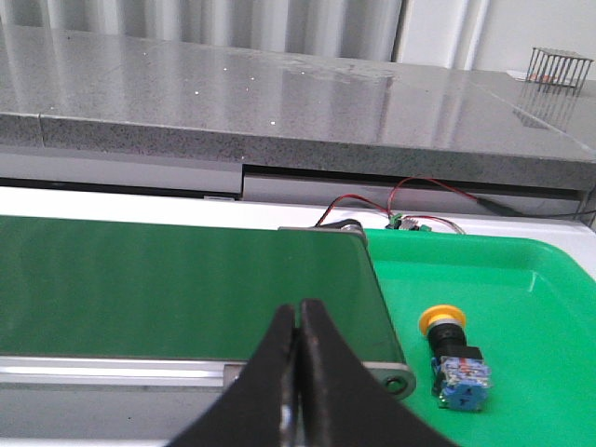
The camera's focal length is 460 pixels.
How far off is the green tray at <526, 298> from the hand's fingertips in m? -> 0.411 m
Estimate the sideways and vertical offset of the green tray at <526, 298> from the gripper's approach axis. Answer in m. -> right by 0.223 m, down by 0.168 m
